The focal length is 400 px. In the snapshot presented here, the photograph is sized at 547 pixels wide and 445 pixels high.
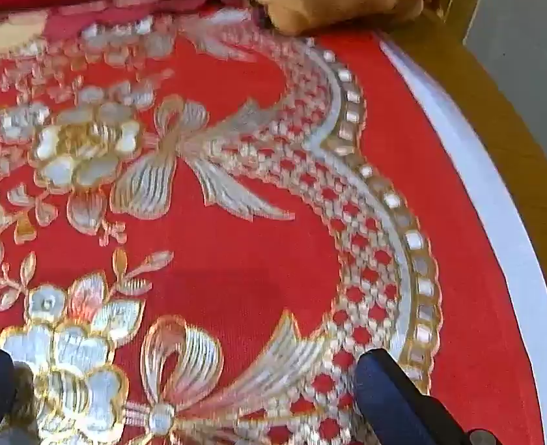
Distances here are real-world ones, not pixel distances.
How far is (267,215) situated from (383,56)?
0.160 metres

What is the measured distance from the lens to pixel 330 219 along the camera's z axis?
15.0 cm

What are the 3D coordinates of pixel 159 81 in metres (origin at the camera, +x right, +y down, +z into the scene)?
(-0.053, -0.070, 0.183)

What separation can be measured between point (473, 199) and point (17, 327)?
0.192 m

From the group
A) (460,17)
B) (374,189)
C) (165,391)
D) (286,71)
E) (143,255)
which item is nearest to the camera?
(165,391)

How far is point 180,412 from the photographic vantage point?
0.100m

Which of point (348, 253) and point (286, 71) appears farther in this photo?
point (286, 71)

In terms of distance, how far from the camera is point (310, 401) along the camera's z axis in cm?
11.0

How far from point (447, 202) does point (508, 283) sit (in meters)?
0.045

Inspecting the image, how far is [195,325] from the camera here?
0.116 m

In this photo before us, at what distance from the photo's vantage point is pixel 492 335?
13.5 centimetres

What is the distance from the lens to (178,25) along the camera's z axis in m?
0.220

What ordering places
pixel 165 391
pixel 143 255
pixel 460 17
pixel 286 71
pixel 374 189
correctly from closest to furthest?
1. pixel 165 391
2. pixel 143 255
3. pixel 374 189
4. pixel 286 71
5. pixel 460 17

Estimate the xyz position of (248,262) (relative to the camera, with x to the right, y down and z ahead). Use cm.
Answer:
(-0.8, 1.3, 13.3)

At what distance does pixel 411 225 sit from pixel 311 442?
0.304 feet

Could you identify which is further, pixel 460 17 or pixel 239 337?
pixel 460 17

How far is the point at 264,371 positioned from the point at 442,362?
6.4 centimetres

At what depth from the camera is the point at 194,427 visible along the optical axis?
3.87 inches

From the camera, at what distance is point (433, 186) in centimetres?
17.4

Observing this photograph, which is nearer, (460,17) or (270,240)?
(270,240)

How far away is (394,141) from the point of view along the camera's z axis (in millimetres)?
188

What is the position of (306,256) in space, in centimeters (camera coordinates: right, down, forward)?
(1.2, 1.2, 13.9)

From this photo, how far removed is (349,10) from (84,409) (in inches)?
9.54
